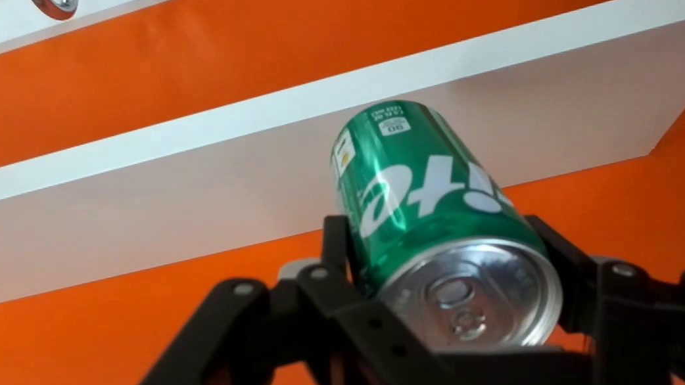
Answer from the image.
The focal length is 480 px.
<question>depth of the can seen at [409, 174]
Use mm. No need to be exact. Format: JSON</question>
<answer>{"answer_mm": 145}</answer>
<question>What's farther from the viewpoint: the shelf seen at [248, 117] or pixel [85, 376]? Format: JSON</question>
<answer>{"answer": "pixel [85, 376]"}</answer>
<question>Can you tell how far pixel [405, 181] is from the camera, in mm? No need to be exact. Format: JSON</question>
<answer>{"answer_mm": 143}</answer>
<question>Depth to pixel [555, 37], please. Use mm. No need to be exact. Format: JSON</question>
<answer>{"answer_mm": 276}</answer>
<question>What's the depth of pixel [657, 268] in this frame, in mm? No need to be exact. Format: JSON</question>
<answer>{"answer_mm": 403}</answer>
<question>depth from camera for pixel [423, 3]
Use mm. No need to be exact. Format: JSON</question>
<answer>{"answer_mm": 589}</answer>
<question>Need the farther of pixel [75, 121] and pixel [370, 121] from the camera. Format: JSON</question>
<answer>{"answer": "pixel [75, 121]"}</answer>
